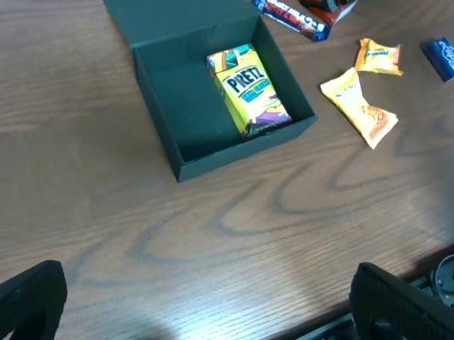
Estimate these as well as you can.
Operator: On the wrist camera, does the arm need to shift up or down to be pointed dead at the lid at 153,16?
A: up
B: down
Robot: A
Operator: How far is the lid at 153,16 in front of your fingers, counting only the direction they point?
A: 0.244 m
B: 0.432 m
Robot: B
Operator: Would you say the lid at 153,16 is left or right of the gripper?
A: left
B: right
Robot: A
